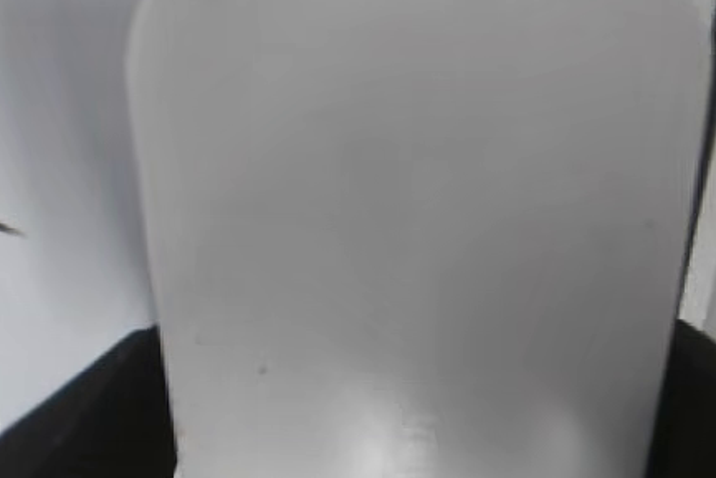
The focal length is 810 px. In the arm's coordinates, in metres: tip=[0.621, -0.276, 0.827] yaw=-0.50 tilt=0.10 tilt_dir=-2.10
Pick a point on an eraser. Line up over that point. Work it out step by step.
Eraser: at (412, 224)
Spot straight below the gripper: (407, 379)
Gap right in the picture ≈ 0.000 m
Gap up in the picture ≈ 0.034 m
Picture right, in the arm's axes = (cos(yaw), sin(yaw)) = (cos(-0.50), sin(-0.50)) = (0.878, -0.479)
Picture up, in the arm's axes = (-sin(yaw), cos(yaw)) = (0.479, 0.878)
Move = gap right · picture right + gap up · picture up = 0.000 · (0.878, -0.479) + 0.034 · (0.479, 0.878) = (0.016, 0.030) m
Target = tip + move = (0.621, -0.276) + (0.016, 0.030) = (0.637, -0.246) m
Length of the move = √(0.016² + 0.030²) = 0.034 m
Lined up before moving (within 0.02 m)? 0.034 ≥ 0.02, so no
